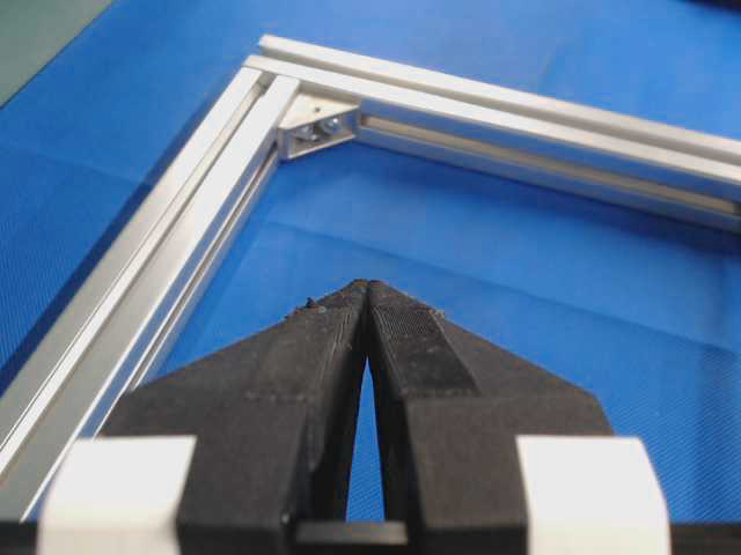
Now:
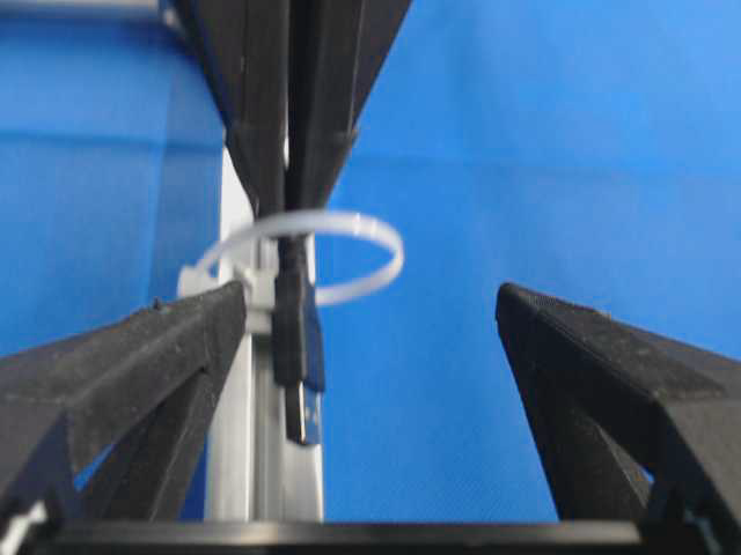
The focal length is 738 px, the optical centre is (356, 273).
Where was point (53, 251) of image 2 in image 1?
[658, 451]
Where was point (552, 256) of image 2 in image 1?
out of view
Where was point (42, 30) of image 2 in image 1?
[616, 224]
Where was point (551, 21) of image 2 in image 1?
out of view
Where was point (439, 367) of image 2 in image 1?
out of view
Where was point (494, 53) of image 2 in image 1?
out of view
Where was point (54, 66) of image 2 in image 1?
[632, 261]
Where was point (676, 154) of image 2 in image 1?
out of view
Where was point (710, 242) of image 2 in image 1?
out of view
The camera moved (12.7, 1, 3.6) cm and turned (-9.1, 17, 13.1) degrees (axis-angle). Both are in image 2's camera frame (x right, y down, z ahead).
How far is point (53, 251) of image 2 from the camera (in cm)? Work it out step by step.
In image 1: (658, 451)
Lens distortion: small
Without the rotation = (658, 451) rotated by (9.1, -17, -13.1) degrees = (438, 280)
Disparity in x = 438 - 53 = 385 px
Pixels from centre = 438 - 356 = 82 px
Depth = (focal length * move right - pixels from centre * move ahead) / disparity = (738 * 12.7 - 82 * 3.6) / 385 = (9372.6 - 295.2) / 385 = 9077.4 / 385 = 23.6 cm
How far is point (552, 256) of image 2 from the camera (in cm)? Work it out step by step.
In image 1: out of view, so can't triangulate
Depth by eye ~ 26.7 cm
